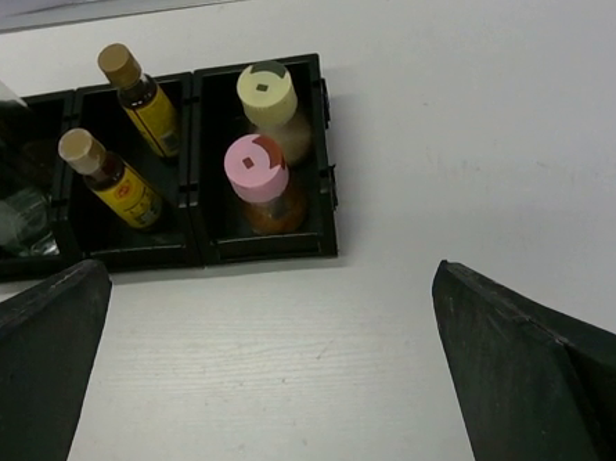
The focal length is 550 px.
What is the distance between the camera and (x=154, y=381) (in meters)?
0.487

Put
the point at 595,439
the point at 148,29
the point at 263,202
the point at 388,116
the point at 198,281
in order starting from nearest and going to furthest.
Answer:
the point at 595,439 < the point at 263,202 < the point at 198,281 < the point at 388,116 < the point at 148,29

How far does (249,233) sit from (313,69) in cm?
16.1

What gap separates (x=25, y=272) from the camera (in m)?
0.501

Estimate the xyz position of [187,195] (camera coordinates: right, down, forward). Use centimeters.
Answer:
(-10.3, -3.0, 46.0)

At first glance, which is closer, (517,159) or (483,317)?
(483,317)

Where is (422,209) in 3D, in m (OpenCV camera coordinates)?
(0.105, -0.020, 0.513)

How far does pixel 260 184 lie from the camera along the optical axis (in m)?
0.423

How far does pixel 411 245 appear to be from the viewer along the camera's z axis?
0.502m

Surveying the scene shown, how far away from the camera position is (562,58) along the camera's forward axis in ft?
1.797

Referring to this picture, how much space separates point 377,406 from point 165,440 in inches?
7.17

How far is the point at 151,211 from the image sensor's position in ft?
1.668

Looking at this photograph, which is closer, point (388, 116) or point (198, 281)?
point (198, 281)

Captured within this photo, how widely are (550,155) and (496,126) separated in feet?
0.181

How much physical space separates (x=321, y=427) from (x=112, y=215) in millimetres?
288

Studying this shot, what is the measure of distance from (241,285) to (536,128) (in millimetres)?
316

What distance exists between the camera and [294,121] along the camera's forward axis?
0.481m

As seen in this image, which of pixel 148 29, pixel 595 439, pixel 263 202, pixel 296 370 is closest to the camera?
pixel 595 439

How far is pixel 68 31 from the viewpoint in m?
0.647

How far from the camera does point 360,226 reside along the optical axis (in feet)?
1.688

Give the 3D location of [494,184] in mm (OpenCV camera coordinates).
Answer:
(171, -42, 512)

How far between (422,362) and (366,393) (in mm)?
54
